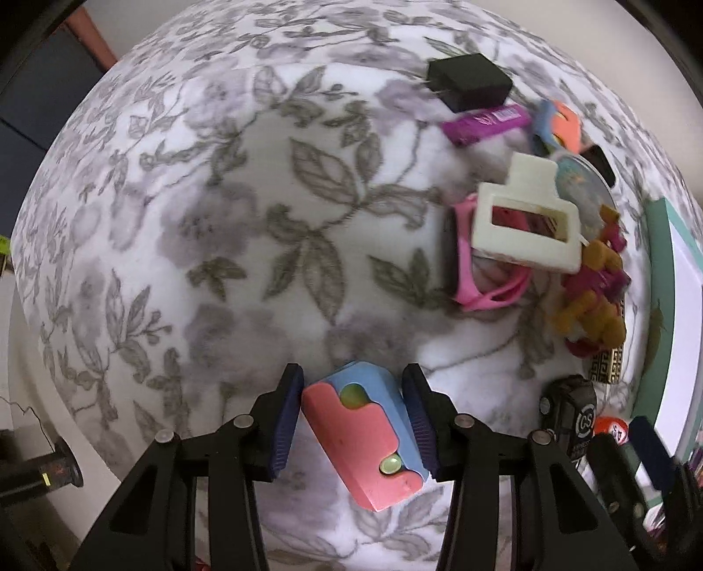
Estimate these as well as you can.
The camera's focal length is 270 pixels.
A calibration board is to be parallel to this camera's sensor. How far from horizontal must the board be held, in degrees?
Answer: 10
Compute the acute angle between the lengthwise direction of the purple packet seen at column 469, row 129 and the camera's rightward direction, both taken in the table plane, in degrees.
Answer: 29
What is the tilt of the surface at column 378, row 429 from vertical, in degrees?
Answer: 81
